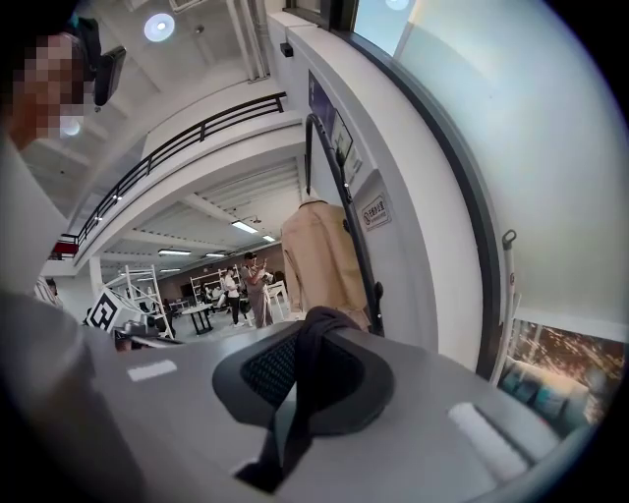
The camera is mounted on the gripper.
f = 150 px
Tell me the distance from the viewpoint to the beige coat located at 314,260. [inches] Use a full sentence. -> From the viewpoint of this photo, the beige coat located at 314,260 is 36.9 inches away.
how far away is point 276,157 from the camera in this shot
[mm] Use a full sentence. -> The estimated depth of point 276,157 from the camera is 1832 millimeters.
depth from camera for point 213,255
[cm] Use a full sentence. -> The camera sees point 213,255 at a depth of 493.7 centimeters.
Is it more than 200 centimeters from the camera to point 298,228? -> no
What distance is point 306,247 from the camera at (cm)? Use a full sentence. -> Point 306,247 has a depth from the camera of 95.2 centimeters.
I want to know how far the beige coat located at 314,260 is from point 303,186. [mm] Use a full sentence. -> Point 303,186 lies at a distance from the beige coat located at 314,260 of about 2678 millimeters.
